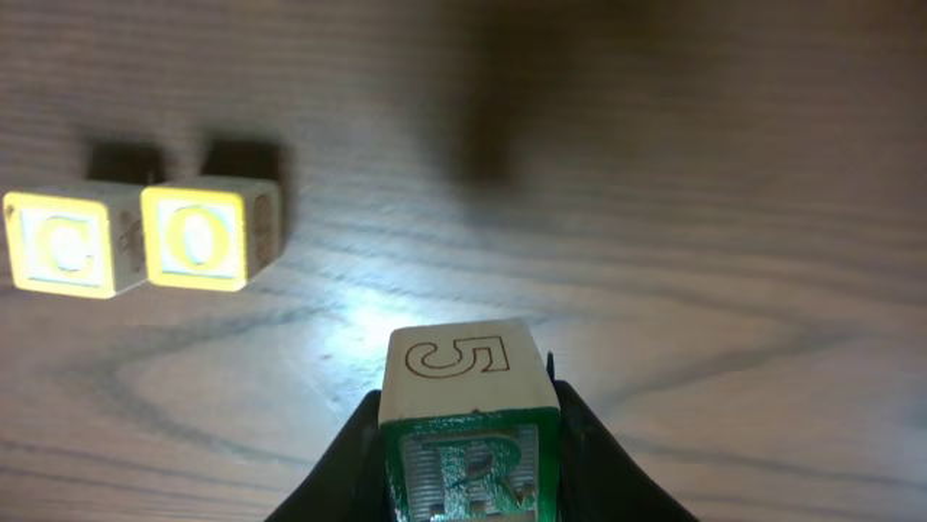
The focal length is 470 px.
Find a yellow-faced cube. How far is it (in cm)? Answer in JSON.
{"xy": [210, 215], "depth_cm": 13.5}
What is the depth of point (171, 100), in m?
0.155
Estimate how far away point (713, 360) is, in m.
0.178
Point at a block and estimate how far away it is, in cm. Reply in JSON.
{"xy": [73, 224], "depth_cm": 13.6}
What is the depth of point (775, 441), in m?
0.187
